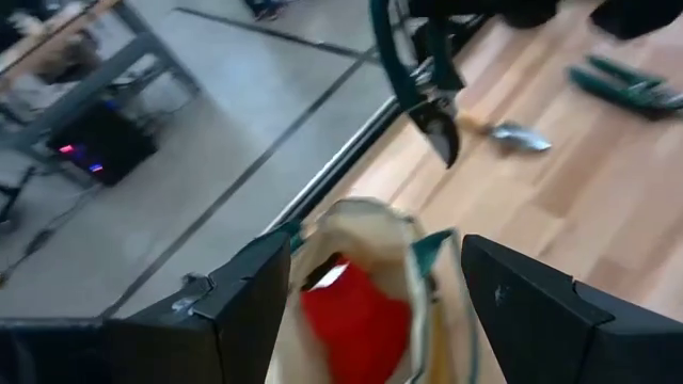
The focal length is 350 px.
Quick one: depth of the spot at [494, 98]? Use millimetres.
501 mm
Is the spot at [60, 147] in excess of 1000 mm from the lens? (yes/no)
yes
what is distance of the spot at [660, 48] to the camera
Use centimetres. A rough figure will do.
44 cm
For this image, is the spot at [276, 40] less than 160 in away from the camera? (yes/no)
yes
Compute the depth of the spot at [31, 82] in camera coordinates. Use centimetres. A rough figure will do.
256 cm
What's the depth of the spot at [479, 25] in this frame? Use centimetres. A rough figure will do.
59 cm
